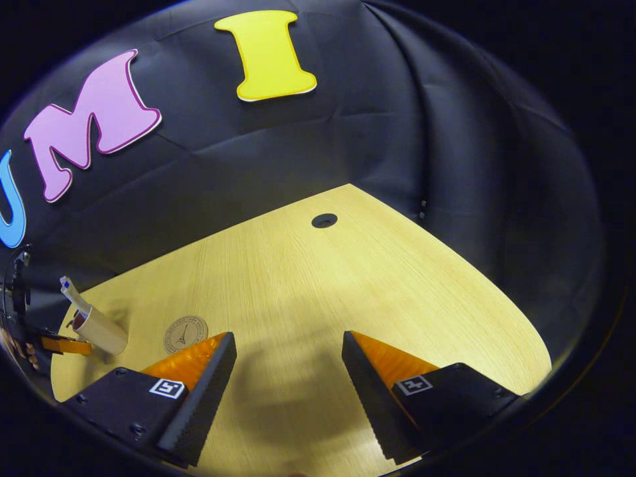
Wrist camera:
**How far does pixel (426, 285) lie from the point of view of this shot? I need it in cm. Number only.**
25.6

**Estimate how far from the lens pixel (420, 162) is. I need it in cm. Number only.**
49.1

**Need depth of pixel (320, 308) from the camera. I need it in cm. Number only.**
26.7

